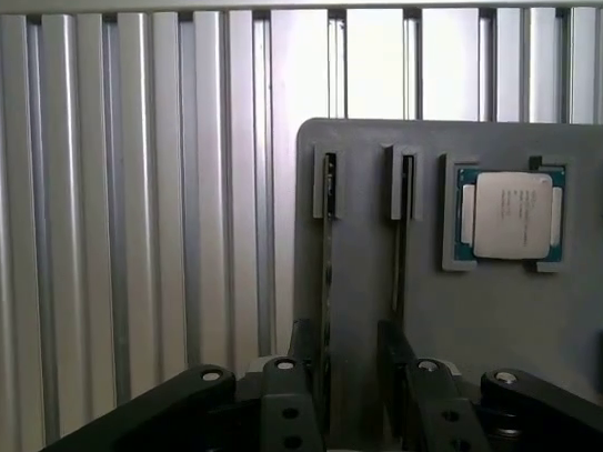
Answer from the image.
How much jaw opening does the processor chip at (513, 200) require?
3.8 cm.
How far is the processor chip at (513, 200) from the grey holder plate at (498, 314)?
6.2 cm.
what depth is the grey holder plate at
22.8 cm.
